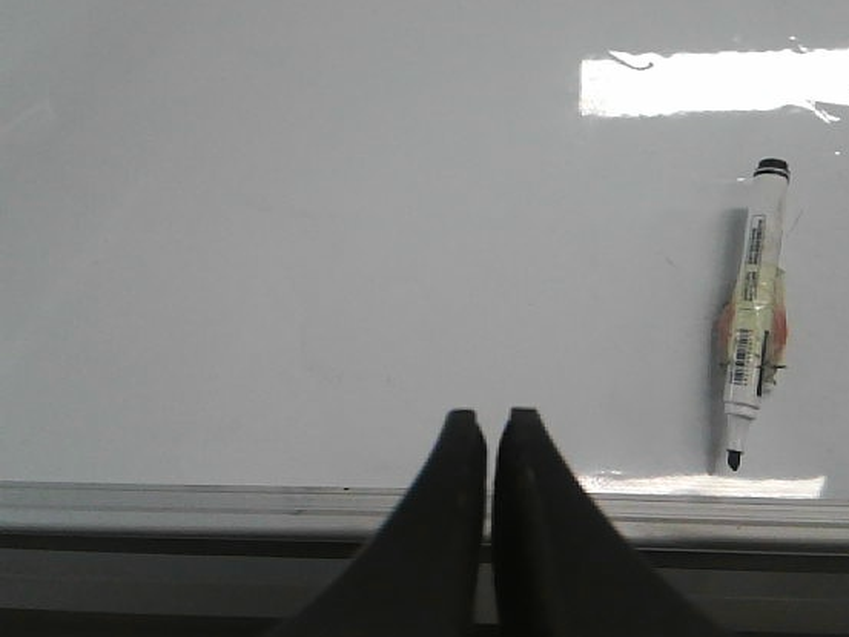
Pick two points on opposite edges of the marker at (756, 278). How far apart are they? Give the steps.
Physical span ≈ 11.7 cm
Endpoints: (753, 418), (759, 163)
Span in pixels = √((759 − 753)² + (418 − 163)²) = 255 px
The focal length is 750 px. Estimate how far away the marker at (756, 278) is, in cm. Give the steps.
Depth = focal length × physical span / span in pixels = 750 × 11.7 / 255 = 34.4 cm
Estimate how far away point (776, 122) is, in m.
0.378
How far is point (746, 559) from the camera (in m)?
0.315
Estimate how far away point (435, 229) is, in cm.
36.1
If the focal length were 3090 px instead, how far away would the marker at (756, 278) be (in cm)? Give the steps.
Depth = focal length × physical span / span in pixels = 3090 × 11.7 / 255 = 141.8 cm
